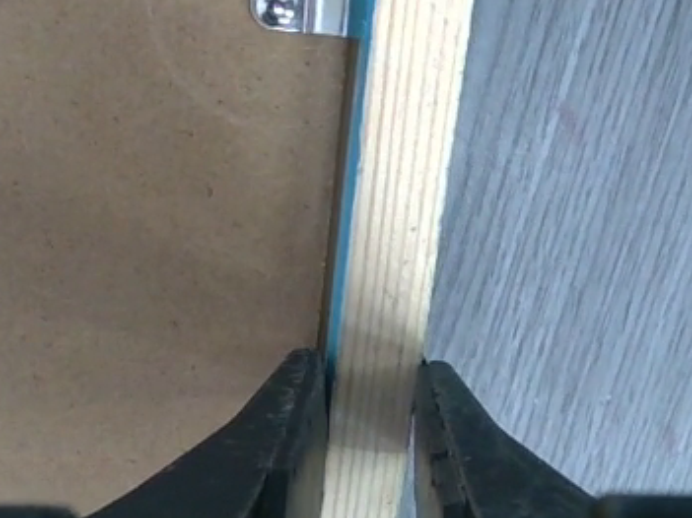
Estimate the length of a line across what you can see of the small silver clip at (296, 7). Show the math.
Physical size: about 1.6 cm
Opposite edges: (250, 5), (353, 11)
Apparent size = sqrt((353 - 250)^2 + (11 - 5)^2) = 103 px
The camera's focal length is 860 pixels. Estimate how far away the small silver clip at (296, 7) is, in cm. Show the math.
Depth = focal length * physical size / apparent size = 860 * 1.6 / 103 = 13.4 cm
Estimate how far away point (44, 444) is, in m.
0.147
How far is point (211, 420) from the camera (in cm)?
15.1
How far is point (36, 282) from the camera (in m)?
0.139
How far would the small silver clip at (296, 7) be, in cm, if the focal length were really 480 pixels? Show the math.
Depth = focal length * physical size / apparent size = 480 * 1.6 / 103 = 7.5 cm
